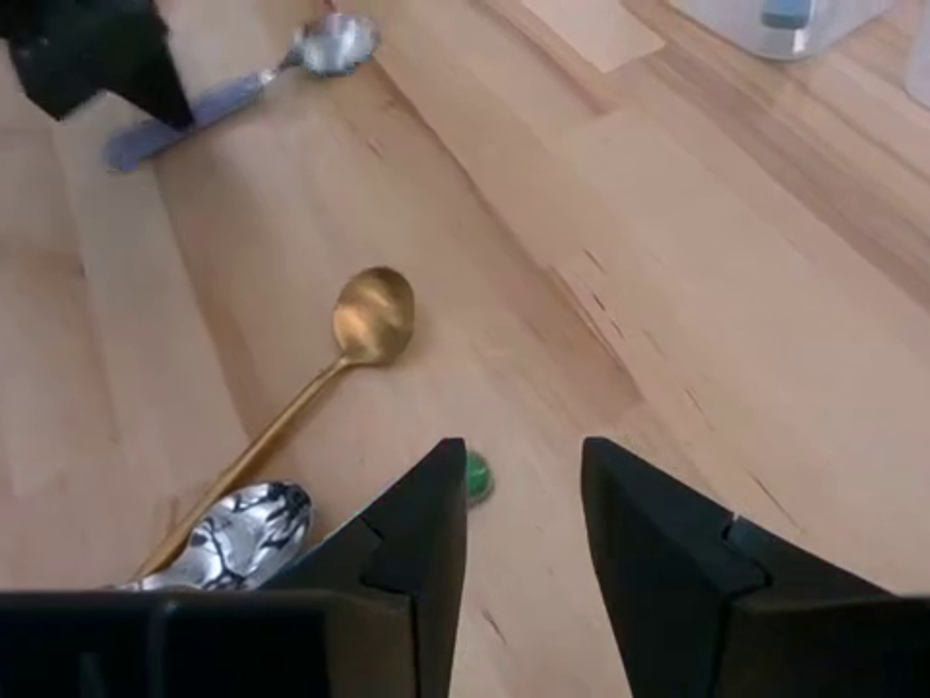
To reach the silver spoon at (338, 39), how far do I go left or right, up or down, forward or back? Roughly is fine. Reply in plain English. The fingertips need to go 9 centimeters to the left, 10 centimeters up and 30 centimeters forward.
Quick check: fingertips to the gold spoon at (372, 313), along the approach axis, how far? Roughly is fine. Reply in plain English. 14 centimeters or so.
